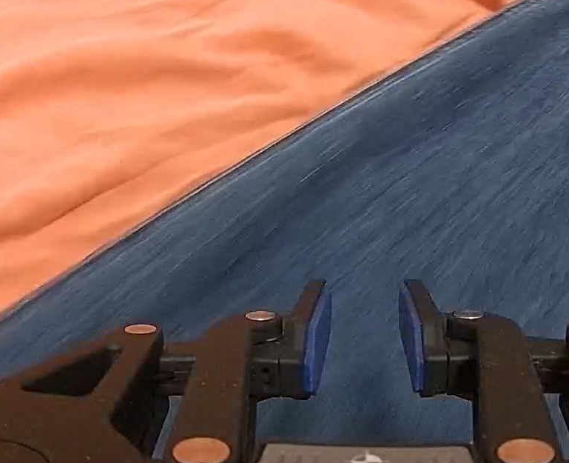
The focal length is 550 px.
Say the depth of pixel 406,250. [cm] A rough figure will do. Number only. Answer: 23
What's the distance from my viewpoint to pixel 292,274 (cm)? A rough figure will do. Number only. Answer: 23
Estimate the real-world distance between pixel 341,53 and pixel 143,123. [cm] A rough figure will do. Number only. Answer: 12
How distant is pixel 513,260 from pixel 406,250 (cm)? A rough figure will do. Number only. Answer: 5
Which of these is closer to the viewer: pixel 143,123 or pixel 513,260? Answer: pixel 513,260
the depth at pixel 341,53 (cm)? A rough figure will do. Number only. Answer: 29
what is distance of pixel 235,110 to the camera
[cm] A rough figure will do. Number only. Answer: 28
